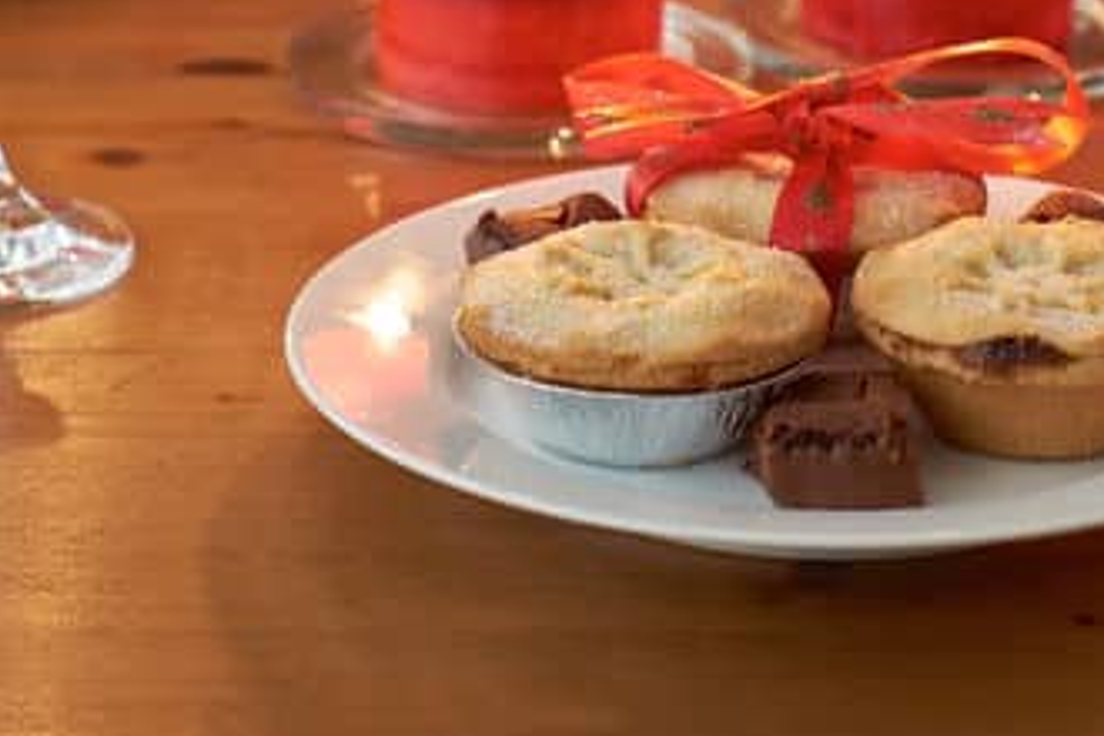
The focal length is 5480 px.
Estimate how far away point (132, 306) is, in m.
1.121
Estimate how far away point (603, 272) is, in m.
1.018
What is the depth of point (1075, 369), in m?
0.991
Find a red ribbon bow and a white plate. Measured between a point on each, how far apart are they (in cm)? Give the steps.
Red ribbon bow: pixel (817, 128), depth ≈ 106.7 cm
White plate: pixel (717, 510), depth ≈ 97.9 cm
Gap across the image ≈ 6.6 cm
Depth gap = 106.7 − 97.9 = 8.8 cm
Straight-line distance = √(gap across the image² + depth gap²) = √(6.6² + 8.8²) = 11.0 cm
